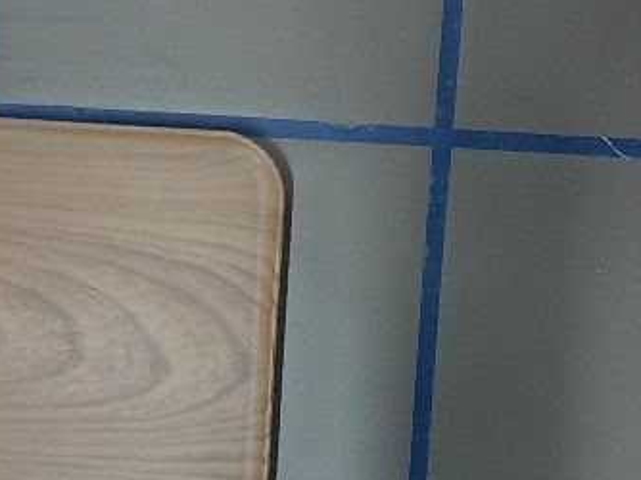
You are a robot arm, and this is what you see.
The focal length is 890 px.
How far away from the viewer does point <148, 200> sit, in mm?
474 millimetres
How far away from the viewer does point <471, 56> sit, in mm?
461 millimetres
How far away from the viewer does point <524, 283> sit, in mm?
477 millimetres
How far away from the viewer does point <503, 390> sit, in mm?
486 millimetres
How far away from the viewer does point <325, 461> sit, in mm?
493 millimetres
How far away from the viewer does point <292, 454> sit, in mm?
493 millimetres
